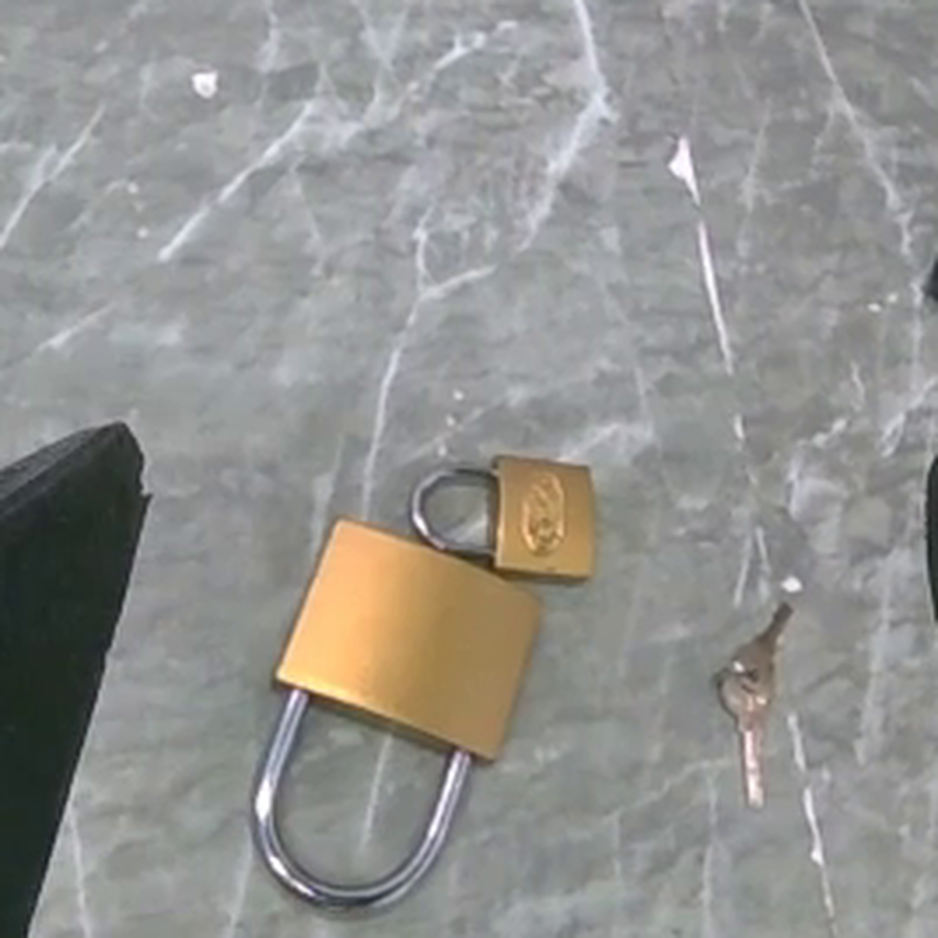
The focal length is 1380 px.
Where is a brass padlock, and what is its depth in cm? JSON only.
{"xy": [537, 498], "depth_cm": 42.5}
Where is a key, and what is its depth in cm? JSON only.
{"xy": [747, 680], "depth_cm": 43.7}
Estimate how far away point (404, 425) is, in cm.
43.2
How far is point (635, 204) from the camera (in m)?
0.504
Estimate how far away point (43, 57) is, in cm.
44.2
